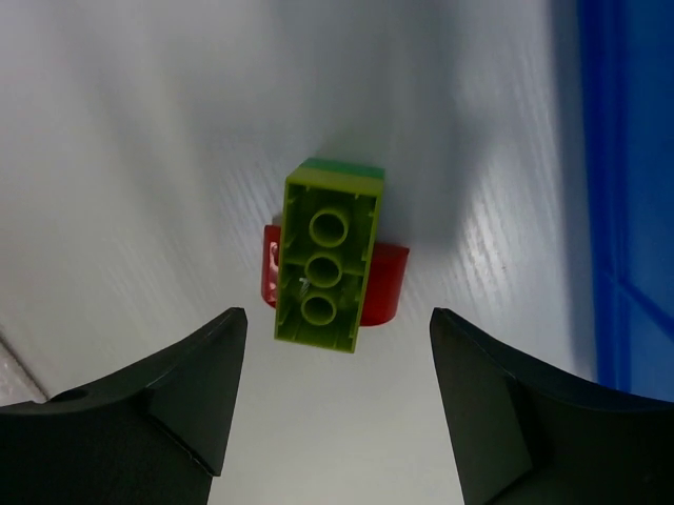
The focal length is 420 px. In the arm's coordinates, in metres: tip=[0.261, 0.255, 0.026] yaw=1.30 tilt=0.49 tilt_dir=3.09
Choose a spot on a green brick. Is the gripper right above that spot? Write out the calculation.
Green brick: at (333, 197)
Where the gripper would land: (338, 311)
Gap right in the picture ≈ -0.002 m
Gap up in the picture ≈ 0.042 m
Picture right, in the arm's axes = (cos(yaw), sin(yaw)) = (cos(1.30), sin(1.30)) = (0.267, 0.964)
Picture up, in the arm's axes = (-sin(yaw), cos(yaw)) = (-0.964, 0.267)
Move = gap right × picture right + gap up × picture up = -0.002 × (0.267, 0.964) + 0.042 × (-0.964, 0.267) = (-0.041, 0.009) m
Goal = tip + move = (0.261, 0.255) + (-0.041, 0.009) = (0.220, 0.264) m
Length of the move = √((-0.041)² + 0.009²) = 0.042 m
Lined up (within 0.02 m)? 0.042 ≥ 0.02, so no
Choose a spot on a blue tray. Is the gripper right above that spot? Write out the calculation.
Blue tray: at (626, 34)
Where the gripper would land: (338, 311)
Gap right in the picture ≈ 0.085 m
Gap up in the picture ≈ 0.091 m
Picture right, in the arm's axes = (cos(yaw), sin(yaw)) = (cos(1.30), sin(1.30)) = (0.267, 0.964)
Picture up, in the arm's axes = (-sin(yaw), cos(yaw)) = (-0.964, 0.267)
Move = gap right × picture right + gap up × picture up = 0.085 × (0.267, 0.964) + 0.091 × (-0.964, 0.267) = (-0.065, 0.106) m
Goal = tip + move = (0.261, 0.255) + (-0.065, 0.106) = (0.196, 0.361) m
Length of the move = √((-0.065)² + 0.106²) = 0.124 m
Lined up (within 0.02 m)? 0.124 ≥ 0.02, so no
